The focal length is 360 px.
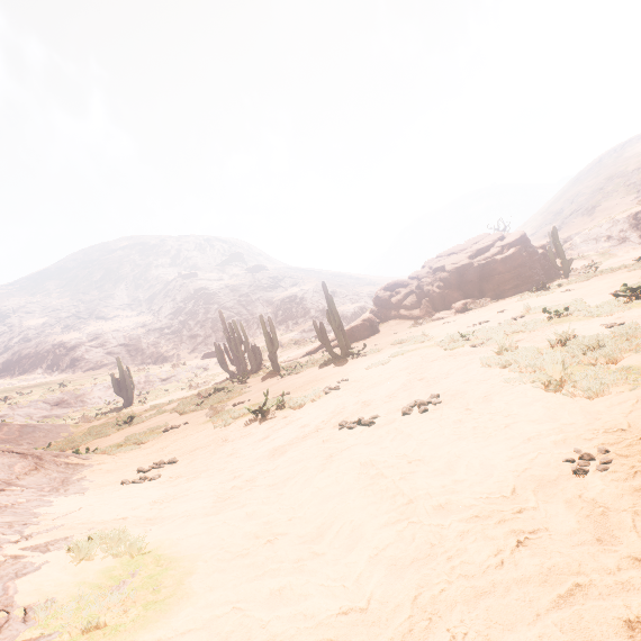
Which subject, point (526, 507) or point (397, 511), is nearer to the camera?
point (526, 507)

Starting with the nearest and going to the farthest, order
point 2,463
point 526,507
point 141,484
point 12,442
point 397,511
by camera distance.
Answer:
1. point 526,507
2. point 397,511
3. point 141,484
4. point 2,463
5. point 12,442

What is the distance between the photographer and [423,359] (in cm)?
1034

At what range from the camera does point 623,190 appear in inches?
2327

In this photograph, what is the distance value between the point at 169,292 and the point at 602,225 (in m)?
70.3

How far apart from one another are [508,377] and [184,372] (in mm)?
38478

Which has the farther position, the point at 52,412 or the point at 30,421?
the point at 52,412

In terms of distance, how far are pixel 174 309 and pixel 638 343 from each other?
230 ft

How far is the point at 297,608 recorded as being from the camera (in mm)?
2182

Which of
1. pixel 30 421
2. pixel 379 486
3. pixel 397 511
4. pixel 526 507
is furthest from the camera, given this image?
pixel 30 421

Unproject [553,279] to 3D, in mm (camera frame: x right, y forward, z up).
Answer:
(15682, 24850, 2700)

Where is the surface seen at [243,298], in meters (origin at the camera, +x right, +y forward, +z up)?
(-14.31, 66.25, 3.90)

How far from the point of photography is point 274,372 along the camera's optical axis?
20777 millimetres

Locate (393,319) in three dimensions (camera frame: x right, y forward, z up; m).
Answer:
(5.56, 27.98, -0.02)

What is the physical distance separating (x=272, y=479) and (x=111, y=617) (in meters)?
2.41

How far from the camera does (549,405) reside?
424 cm

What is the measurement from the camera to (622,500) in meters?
2.37

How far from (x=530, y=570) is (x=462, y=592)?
397 mm

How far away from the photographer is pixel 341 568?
98.2 inches

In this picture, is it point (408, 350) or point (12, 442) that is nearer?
point (408, 350)

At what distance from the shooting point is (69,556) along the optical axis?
120 inches

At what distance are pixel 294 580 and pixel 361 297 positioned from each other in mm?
62764

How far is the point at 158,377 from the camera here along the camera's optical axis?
124 ft
